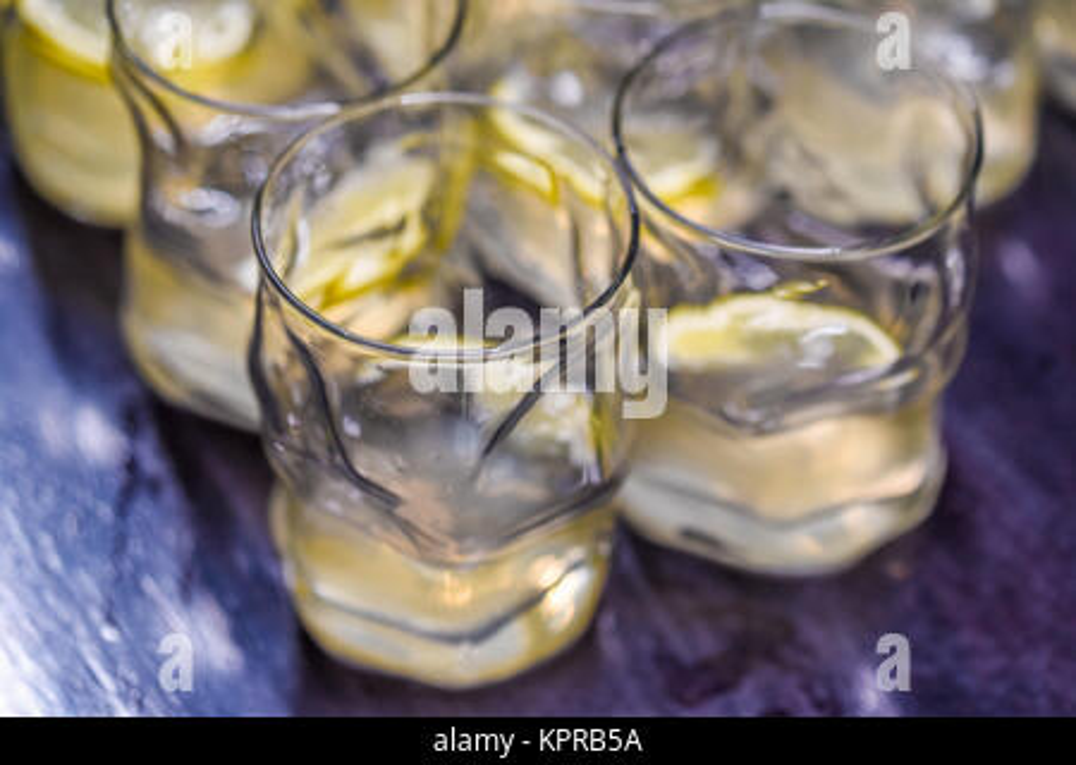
What depth would a depth sensor at the camera report for the glass rim @ (419, 350)?
Options: 0.978 meters | 1.748 meters | 0.548 meters
0.548 meters
Estimate the true distance between the drinking glass @ (467, 448) and the glass rim @ (419, 350).
Options: 0.040 meters | 0.029 meters
0.040 meters
Camera distance of the lemon slice @ (773, 335)?
Options: 0.626 meters | 0.288 meters
0.626 meters
The drinking glass @ (467, 448): more than 0.3 meters from the lens or not?
Options: No | Yes
Yes
Depth to the glass base @ (441, 598), please.
Options: 0.308 meters | 0.589 meters
0.589 meters
What depth would a depth sensor at the camera report for the spot at pixel (367, 412)?
Options: 0.349 meters | 0.578 meters
0.578 meters
Please report the distance between the lens and the spot at pixel (84, 534).
Options: 0.619 meters | 1.341 meters | 0.421 meters | 0.911 meters
0.619 meters
